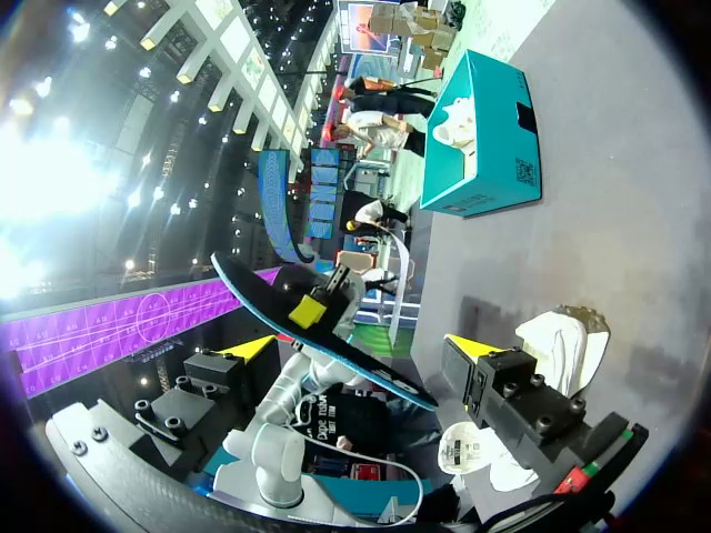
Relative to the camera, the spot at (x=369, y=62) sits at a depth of 605 centimetres.
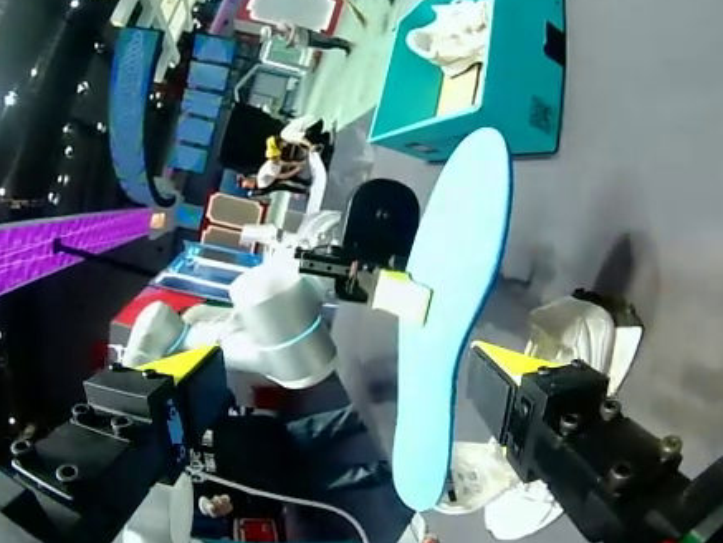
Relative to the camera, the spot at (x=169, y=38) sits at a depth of 569 centimetres.
